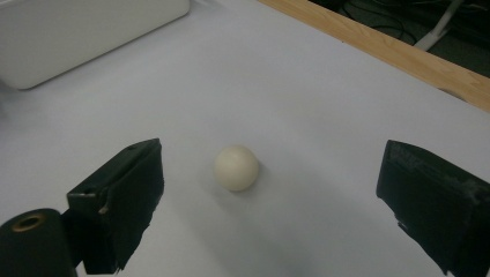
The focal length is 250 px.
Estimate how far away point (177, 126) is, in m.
0.276
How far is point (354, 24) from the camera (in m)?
0.420
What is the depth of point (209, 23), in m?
0.386
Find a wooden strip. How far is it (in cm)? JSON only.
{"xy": [403, 57], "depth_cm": 37.0}
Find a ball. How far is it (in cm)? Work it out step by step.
Pixel: (237, 167)
Opposite edges: (219, 152), (253, 185)
Size in pixels = sqrt((253 - 219)**2 + (185 - 152)**2) = 47 px
True size ~ 4.0 cm
Depth = focal length * true size / size in pixels = 250 * 4.0 / 47 = 21.3 cm
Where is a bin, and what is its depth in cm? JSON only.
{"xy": [69, 35], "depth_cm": 29.2}
